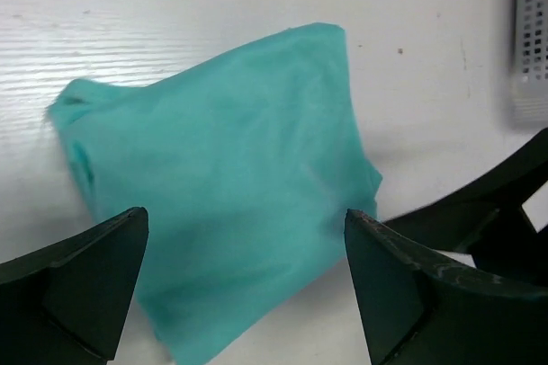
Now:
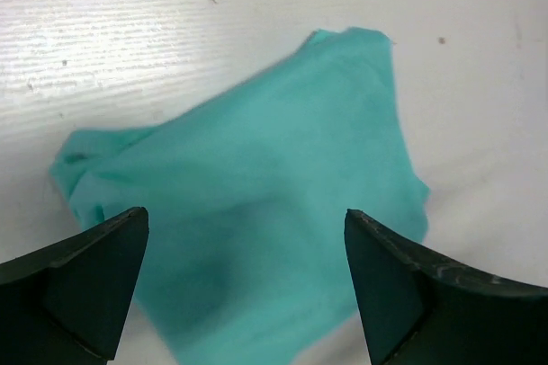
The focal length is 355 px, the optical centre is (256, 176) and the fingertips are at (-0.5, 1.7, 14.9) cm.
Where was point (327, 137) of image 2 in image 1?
[292, 108]
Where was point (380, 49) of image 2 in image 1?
[338, 42]
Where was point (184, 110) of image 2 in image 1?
[181, 69]
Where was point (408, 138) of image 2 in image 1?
[360, 122]
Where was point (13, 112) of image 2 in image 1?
[37, 45]
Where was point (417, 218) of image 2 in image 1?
[368, 200]
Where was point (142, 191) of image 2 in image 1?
[129, 141]
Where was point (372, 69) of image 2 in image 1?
[331, 56]
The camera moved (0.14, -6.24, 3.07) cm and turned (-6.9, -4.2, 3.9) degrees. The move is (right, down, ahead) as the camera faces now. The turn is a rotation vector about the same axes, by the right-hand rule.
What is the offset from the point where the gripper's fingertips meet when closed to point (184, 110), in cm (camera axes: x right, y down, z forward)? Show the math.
Same point in image 1: (181, 69)
Lens distortion: small
With the camera's turn undone = (181, 69) rotated by (6.9, 4.2, -3.9) degrees = (196, 27)
Parallax in y = 27 - 110 = -83 px
Pixels from centre = 27 - 176 = -149 px
Depth = (focal length * move down - pixels from centre * move ahead) / parallax = (355 * (-6.24) - (-149) * 3.07) / (-83) = (-2215.2 - (-457.43)) / (-83) = -1757.77 / (-83) = 21.2 cm
Right of the camera = (x - centre x) * depth / focal length = (184 - 256) * 21.2 / 355 = -4.3 cm
Down from the camera = (y - centre y) * depth / focal length = (110 - 176) * 21.2 / 355 = -3.9 cm
From the fingertips = (right, down, depth) - fingertips = (-4.3, -3.9, 21.2) - (-0.5, 1.7, 14.9) = (-3.8, -5.6, 6.3) cm
If I closed now, would that point be between the fingertips? no
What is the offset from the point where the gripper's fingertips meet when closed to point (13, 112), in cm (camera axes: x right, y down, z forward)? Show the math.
Same point in image 1: (37, 45)
Lens distortion: small
With the camera's turn undone = (37, 45) rotated by (6.9, 4.2, -3.9) degrees = (52, 16)
Parallax in y = 16 - 112 = -96 px
Pixels from centre = 16 - 176 = -160 px
Depth = (focal length * move down - pixels from centre * move ahead) / parallax = (355 * (-6.24) - (-160) * 3.07) / (-96) = (-2215.2 - (-491.2)) / (-96) = -1724 / (-96) = 18.0 cm
Right of the camera ~ -12.6 cm
Down from the camera ~ -3.3 cm
From the fingertips = (right, down, depth) - fingertips = (-12.6, -3.3, 18.0) - (-0.5, 1.7, 14.9) = (-12.1, -5.0, 3.1) cm
If I closed now, would that point be between the fingertips? no
